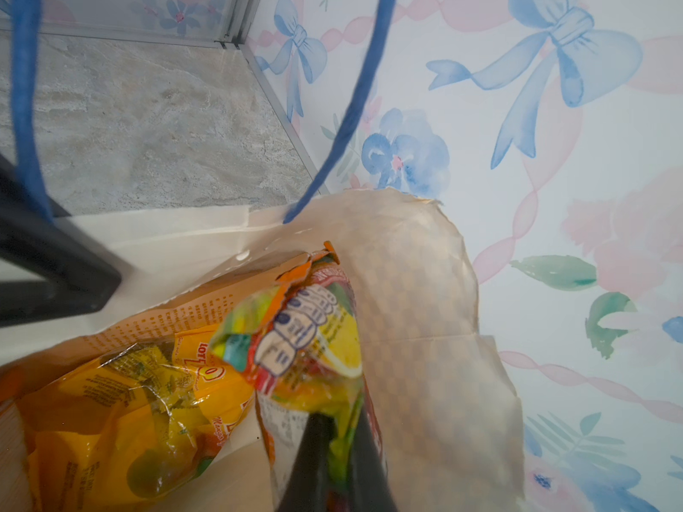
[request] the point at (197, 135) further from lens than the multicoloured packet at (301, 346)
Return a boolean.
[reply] true
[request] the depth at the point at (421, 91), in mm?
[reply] Roughly 404 millimeters.
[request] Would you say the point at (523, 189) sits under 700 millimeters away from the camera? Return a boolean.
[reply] true
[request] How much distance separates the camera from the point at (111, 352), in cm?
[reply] It's roughly 20.4 centimeters from the lens.
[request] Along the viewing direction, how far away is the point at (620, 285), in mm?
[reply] Approximately 343 millimeters.
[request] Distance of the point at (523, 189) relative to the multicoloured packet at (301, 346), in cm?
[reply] I'd say 39.2 centimeters.
